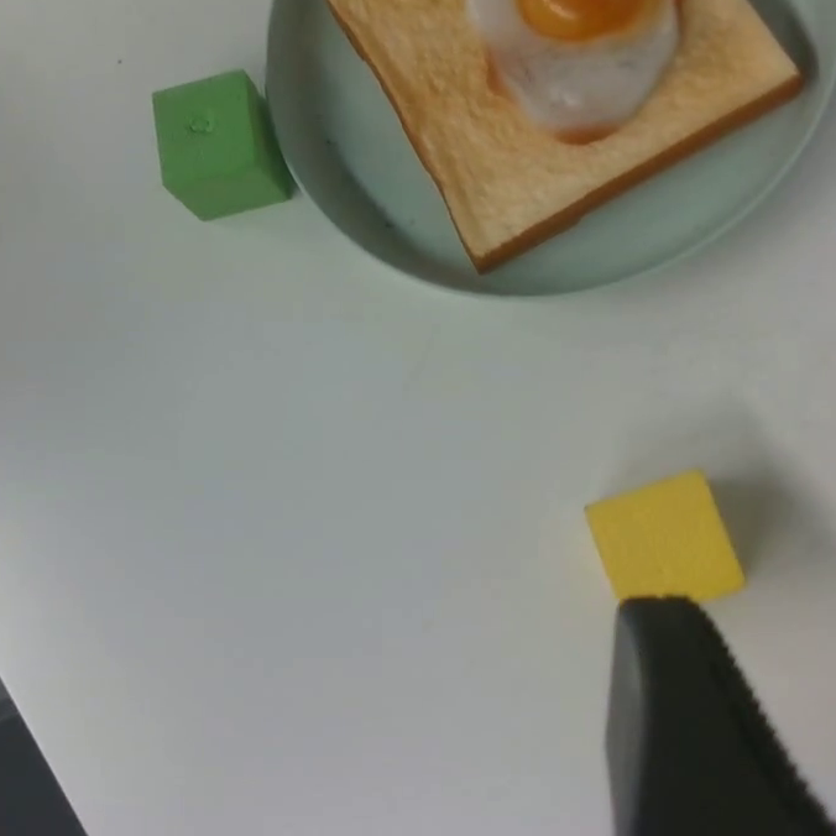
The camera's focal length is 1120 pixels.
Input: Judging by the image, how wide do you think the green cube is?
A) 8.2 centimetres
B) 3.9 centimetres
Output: B
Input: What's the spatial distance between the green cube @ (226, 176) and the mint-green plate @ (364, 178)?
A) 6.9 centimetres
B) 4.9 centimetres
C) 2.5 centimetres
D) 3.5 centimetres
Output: B
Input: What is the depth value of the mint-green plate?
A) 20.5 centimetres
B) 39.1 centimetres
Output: B
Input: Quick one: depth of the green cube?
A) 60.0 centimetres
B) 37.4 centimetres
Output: B
